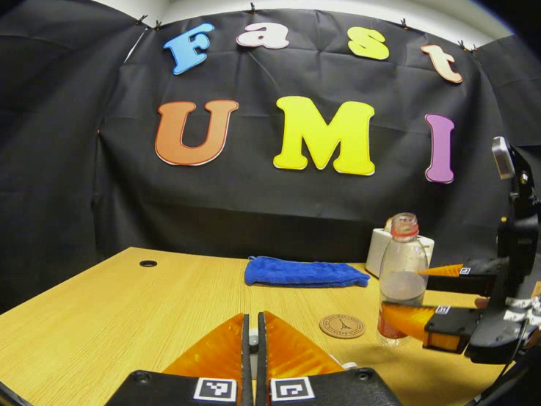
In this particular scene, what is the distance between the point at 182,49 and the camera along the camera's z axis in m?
0.81

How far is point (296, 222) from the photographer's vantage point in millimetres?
772

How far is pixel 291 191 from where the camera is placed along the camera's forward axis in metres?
0.78

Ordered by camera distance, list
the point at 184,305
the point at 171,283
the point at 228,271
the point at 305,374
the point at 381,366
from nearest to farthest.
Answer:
1. the point at 305,374
2. the point at 381,366
3. the point at 184,305
4. the point at 171,283
5. the point at 228,271

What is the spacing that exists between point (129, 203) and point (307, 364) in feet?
3.01

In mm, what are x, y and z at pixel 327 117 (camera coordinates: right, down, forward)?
(208, -352, 776)

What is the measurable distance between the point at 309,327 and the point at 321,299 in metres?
0.14

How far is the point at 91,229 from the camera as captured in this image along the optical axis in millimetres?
734

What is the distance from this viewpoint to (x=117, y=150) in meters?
0.77

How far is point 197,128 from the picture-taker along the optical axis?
2.664ft

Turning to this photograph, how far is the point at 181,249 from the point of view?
79.3cm

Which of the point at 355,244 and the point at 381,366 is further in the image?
the point at 355,244

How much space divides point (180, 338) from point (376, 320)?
0.38 meters

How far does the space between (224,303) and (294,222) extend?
1.339ft

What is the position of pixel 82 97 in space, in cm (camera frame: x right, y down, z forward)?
(-72.7, -50.4, 61.1)

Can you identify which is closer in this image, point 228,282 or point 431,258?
point 228,282

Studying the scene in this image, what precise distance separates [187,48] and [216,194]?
81.3 cm

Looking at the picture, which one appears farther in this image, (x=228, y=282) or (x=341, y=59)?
(x=341, y=59)

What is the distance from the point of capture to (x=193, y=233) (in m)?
0.79

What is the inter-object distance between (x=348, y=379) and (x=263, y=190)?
0.73 meters

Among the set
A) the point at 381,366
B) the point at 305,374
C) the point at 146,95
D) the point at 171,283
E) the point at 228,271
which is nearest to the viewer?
the point at 305,374

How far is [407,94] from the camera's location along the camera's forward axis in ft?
2.42

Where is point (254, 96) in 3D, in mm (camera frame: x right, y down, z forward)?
(-55, -466, 816)
